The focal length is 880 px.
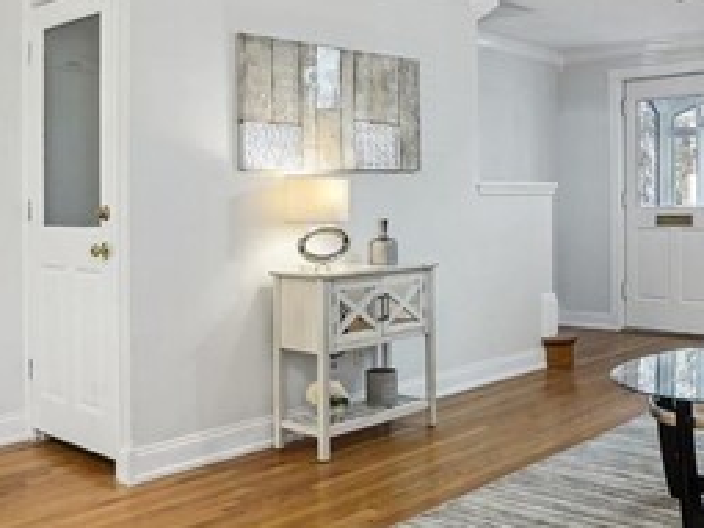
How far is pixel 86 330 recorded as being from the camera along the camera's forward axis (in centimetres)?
394

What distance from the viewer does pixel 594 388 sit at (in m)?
5.15

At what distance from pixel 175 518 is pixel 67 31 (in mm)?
2187

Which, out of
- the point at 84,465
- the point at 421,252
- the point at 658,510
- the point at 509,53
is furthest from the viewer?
the point at 509,53

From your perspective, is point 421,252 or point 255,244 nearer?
point 255,244

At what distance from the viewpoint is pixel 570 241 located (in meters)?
7.57

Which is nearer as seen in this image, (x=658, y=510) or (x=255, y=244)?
(x=658, y=510)

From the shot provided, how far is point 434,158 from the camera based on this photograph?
196 inches

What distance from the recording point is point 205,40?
12.6 feet

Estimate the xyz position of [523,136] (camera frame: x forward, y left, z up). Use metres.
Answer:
(7.21, -1.45, 1.08)

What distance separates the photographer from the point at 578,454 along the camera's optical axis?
3858 millimetres

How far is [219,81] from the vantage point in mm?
3908

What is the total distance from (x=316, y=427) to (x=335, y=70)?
1721 millimetres

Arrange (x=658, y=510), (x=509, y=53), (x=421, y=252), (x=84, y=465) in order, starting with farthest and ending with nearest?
1. (x=509, y=53)
2. (x=421, y=252)
3. (x=84, y=465)
4. (x=658, y=510)

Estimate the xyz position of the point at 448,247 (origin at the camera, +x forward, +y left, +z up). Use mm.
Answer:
(5079, -571, 107)

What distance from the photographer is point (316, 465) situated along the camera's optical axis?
3868 millimetres

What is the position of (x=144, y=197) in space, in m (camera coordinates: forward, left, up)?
(3.68, 0.85, 0.29)

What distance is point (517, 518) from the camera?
314cm

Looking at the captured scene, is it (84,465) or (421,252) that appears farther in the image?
(421,252)

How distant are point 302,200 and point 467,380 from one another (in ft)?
5.64

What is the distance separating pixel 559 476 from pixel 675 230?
397cm

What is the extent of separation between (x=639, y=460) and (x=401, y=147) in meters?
1.98

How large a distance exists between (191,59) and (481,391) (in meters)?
2.59
